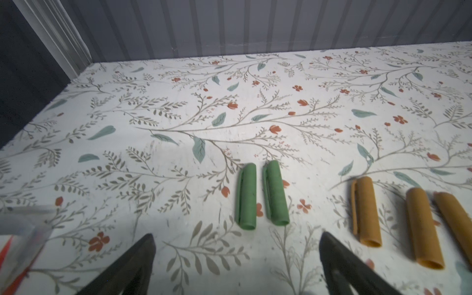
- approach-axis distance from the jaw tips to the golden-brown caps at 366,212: 3.5 centimeters.
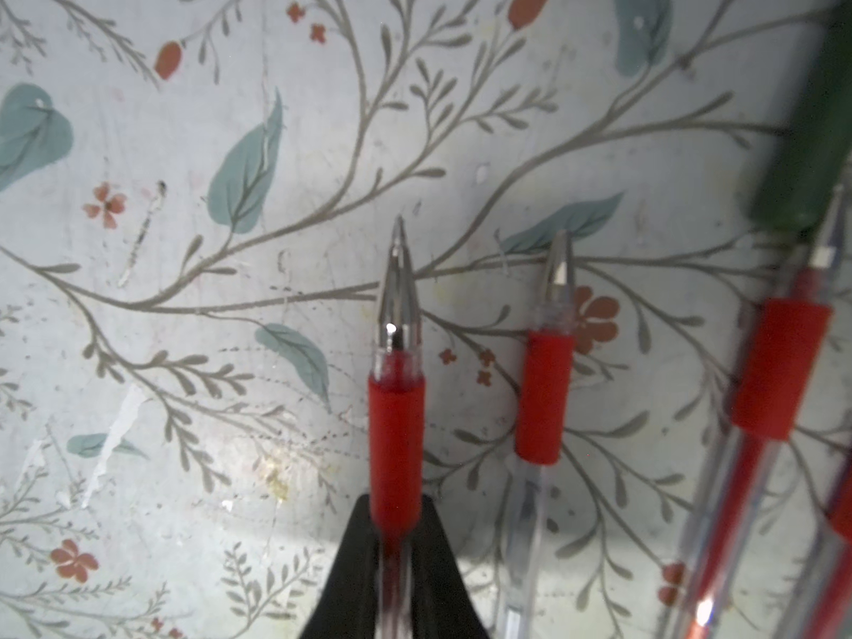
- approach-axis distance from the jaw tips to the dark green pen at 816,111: 2.1 centimeters.
